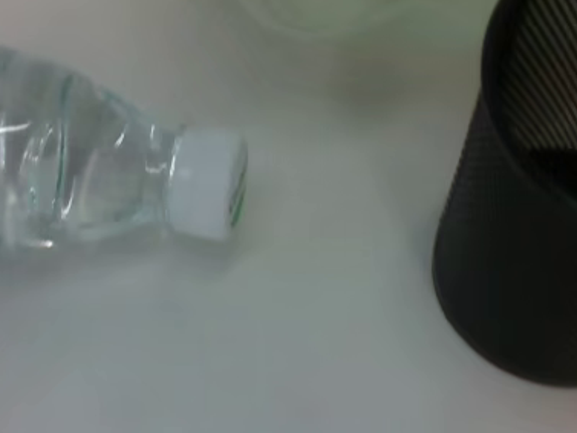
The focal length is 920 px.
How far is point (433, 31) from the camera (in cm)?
32.9
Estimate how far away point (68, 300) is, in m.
0.294
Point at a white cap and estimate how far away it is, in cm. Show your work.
Location: (205, 195)
Endpoints: (199, 236), (216, 130)
Size in the image = √((216 − 199)² + (236 − 130)²) = 107 px
Real size ≈ 3.1 cm
Distance from the camera = focal length × real size ÷ size in the image = 920 × 3.1 ÷ 107 = 26.7 cm
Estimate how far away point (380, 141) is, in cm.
31.3
